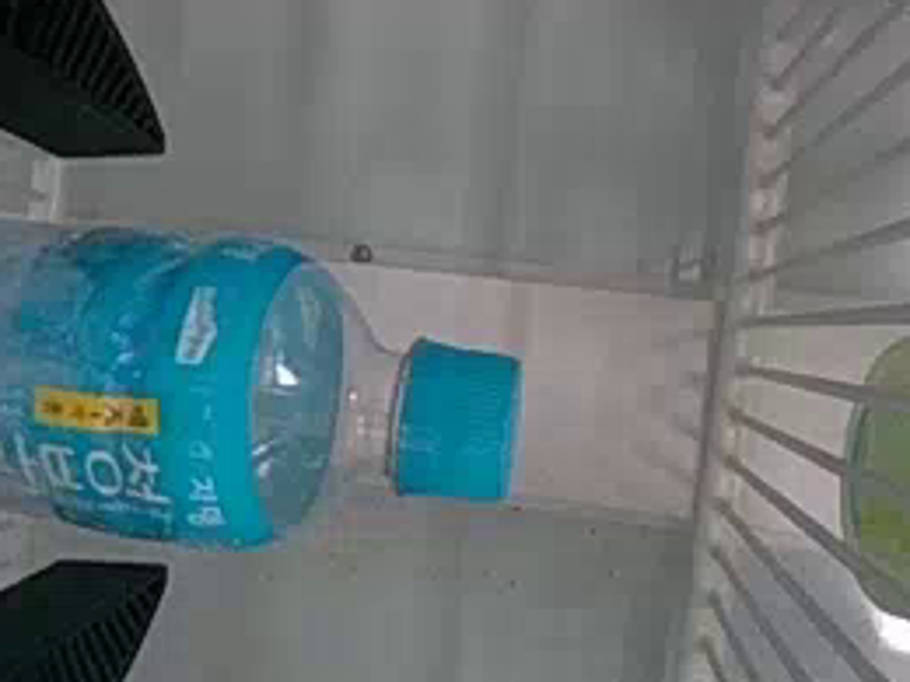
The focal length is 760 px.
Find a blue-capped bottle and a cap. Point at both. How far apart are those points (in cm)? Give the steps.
Blue-capped bottle: pixel (131, 382), depth ≈ 13.0 cm
Cap: pixel (460, 396), depth ≈ 14.5 cm
Difference across the image ≈ 5.7 cm
Depth difference = 14.5 - 13.0 = 1.5 cm
Distance = √(difference across the image² + depth difference²) = √(5.7² + 1.5²) = 5.9 cm
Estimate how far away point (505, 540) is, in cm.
31.0
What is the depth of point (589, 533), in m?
0.31
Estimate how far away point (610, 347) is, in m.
0.29
